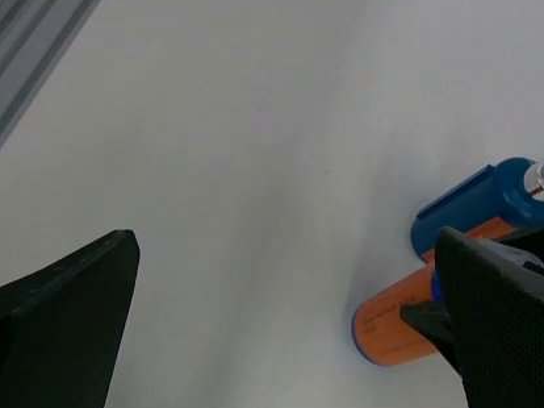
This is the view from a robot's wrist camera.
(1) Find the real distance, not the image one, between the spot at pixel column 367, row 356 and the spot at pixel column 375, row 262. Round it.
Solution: Approximately 0.08 meters
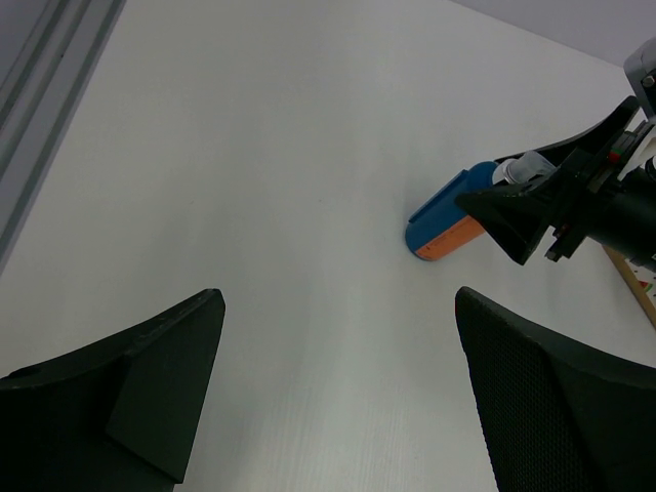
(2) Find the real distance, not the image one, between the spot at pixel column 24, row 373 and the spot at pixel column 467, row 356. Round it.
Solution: Approximately 0.12 meters
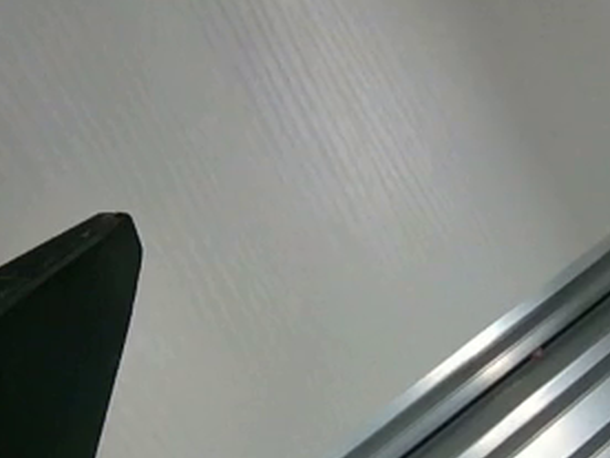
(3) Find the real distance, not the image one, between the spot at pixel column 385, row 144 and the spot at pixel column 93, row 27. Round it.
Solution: Approximately 0.12 meters
